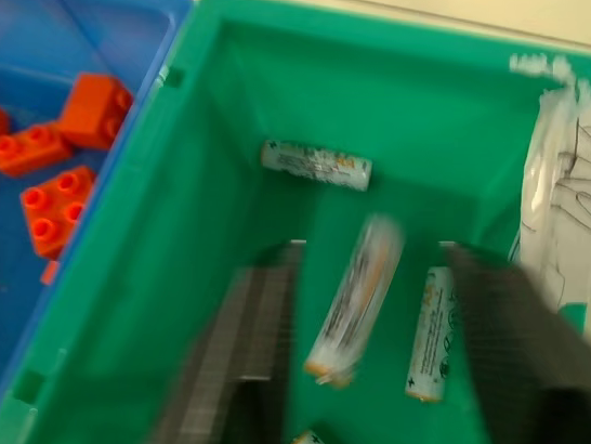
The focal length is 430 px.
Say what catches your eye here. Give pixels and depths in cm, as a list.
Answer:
- blurred battery (353, 296): 16.1 cm

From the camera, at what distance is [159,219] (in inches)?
5.53

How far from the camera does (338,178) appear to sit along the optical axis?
0.19 metres

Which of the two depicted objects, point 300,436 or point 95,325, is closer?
point 95,325

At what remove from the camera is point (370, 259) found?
0.553 feet

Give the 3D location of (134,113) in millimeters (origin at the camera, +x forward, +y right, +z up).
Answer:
(146, -54, 37)

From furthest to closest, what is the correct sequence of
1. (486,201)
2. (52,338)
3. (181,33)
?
(486,201)
(181,33)
(52,338)

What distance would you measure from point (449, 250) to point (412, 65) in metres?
0.06

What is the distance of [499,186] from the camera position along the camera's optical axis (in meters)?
0.17

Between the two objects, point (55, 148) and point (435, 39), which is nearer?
point (435, 39)

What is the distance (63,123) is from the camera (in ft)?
0.69

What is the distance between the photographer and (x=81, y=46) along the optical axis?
0.21 meters

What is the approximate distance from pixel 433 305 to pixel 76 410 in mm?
127

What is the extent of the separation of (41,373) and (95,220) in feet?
0.14

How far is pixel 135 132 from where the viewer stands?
13.6 cm

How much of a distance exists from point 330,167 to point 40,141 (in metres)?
0.15

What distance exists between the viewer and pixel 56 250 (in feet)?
0.64

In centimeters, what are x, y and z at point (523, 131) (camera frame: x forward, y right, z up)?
(13.8, 7.6, 3.0)
